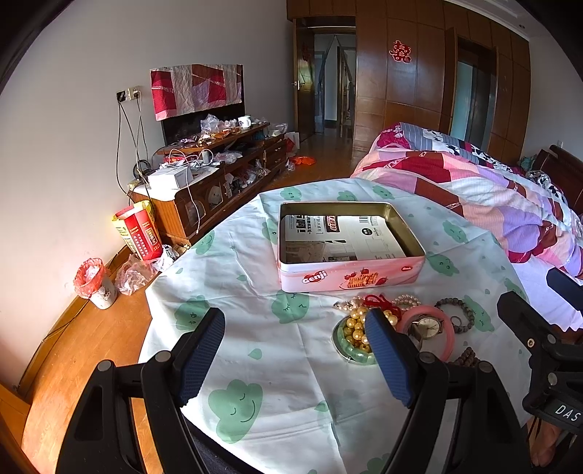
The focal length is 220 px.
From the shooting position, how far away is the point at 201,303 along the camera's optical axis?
9.76 inches

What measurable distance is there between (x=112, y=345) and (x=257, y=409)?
1.092 metres

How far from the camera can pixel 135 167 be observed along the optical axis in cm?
107.4

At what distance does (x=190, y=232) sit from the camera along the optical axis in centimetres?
118.5

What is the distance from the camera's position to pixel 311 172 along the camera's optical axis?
7.144 feet

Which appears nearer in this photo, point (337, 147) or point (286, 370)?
point (286, 370)

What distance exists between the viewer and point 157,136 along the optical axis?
3.741 feet

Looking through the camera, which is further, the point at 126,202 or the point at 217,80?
the point at 217,80

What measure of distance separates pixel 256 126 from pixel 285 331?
5.496 ft

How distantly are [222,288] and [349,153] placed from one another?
307.8cm

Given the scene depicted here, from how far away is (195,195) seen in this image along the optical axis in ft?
3.691

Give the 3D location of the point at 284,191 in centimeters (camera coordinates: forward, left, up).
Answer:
(47.4, 2.1, 12.9)

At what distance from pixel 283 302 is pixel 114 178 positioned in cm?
135.3

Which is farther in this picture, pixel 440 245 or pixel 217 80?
pixel 217 80

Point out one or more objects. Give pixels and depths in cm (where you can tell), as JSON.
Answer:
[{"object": "open pink biscuit tin", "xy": [328, 277], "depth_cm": 26.7}, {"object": "red box", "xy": [140, 233], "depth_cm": 105.8}, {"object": "cluttered TV cabinet", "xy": [219, 182], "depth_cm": 133.7}, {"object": "small bin", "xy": [95, 284]}, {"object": "yellow beads", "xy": [356, 326], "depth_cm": 21.5}]

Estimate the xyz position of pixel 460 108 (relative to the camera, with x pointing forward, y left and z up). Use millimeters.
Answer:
(2256, -2647, 2269)

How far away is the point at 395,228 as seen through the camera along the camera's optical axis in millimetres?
355

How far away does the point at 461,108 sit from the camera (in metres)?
2.251
